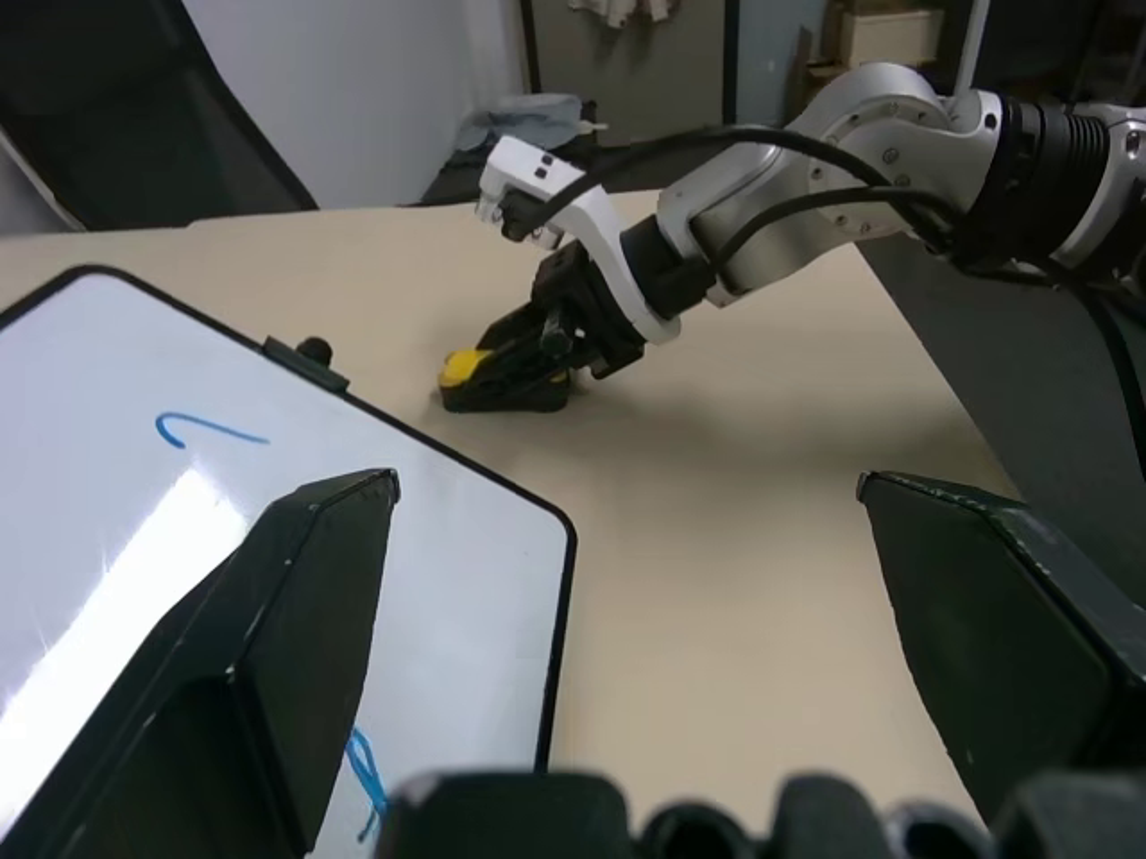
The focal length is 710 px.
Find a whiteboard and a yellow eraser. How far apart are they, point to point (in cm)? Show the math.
Whiteboard: at (484, 627), depth ≈ 23.8 cm
Yellow eraser: at (462, 362), depth ≈ 39.3 cm
Gap across the image ≈ 10.9 cm
Depth gap = 39.3 - 23.8 = 15.5 cm
Total distance = √(gap across the image² + depth gap²) = √(10.9² + 15.5²) = 18.9 cm
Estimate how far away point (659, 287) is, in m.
0.33
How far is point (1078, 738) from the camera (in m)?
0.06
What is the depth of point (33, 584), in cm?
16.6
